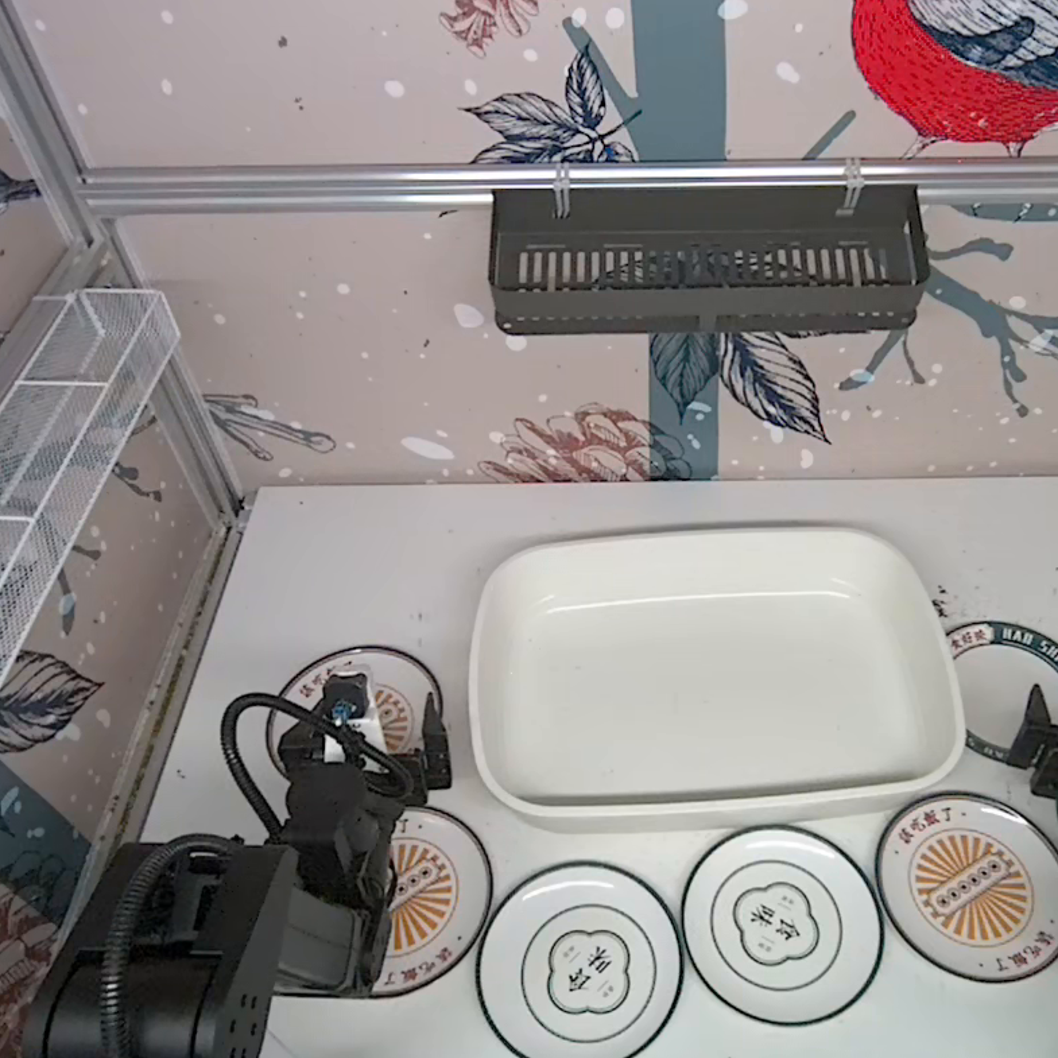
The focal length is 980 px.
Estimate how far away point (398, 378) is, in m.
1.15
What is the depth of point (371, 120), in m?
0.92
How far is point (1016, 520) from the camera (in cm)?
121.8
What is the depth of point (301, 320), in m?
1.09
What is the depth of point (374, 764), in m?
0.79
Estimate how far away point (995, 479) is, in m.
1.26
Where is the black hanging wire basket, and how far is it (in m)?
(562, 260), 0.954 m
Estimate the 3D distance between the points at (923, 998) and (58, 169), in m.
1.09
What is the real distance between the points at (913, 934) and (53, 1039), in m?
0.67
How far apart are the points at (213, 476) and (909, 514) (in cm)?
86.3
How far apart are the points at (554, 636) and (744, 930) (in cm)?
37.6
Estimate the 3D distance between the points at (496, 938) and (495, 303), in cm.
57.3
